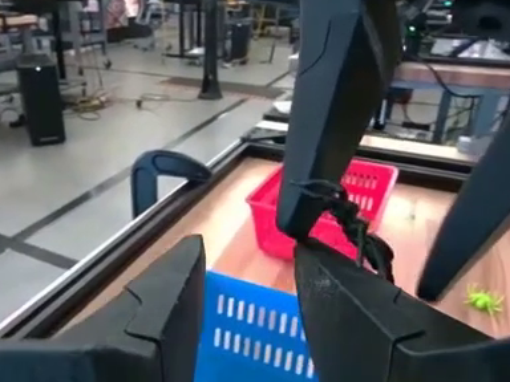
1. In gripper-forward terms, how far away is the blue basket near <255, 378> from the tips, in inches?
4.6 inches
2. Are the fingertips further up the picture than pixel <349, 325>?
yes
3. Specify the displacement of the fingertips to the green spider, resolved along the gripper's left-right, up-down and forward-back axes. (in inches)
right by 8.2 inches, down by 6.0 inches, forward by 7.7 inches
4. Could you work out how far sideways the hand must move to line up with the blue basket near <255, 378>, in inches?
right by 0.6 inches
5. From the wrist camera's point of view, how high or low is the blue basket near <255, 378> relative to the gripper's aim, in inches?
down by 6.1 inches
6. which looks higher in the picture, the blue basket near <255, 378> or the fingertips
the fingertips
